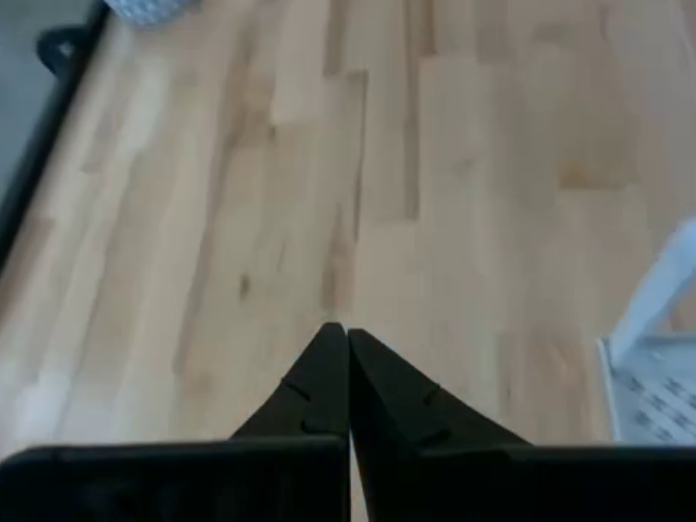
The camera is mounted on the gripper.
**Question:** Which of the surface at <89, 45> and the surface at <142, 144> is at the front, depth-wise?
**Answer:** The surface at <142, 144>

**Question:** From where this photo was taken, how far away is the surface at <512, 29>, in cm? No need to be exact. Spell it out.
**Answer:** Thirty-eight centimetres

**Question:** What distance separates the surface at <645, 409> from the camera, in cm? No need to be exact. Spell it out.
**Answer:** Twenty-four centimetres

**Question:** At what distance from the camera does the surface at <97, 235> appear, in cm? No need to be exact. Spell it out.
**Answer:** Forty-two centimetres

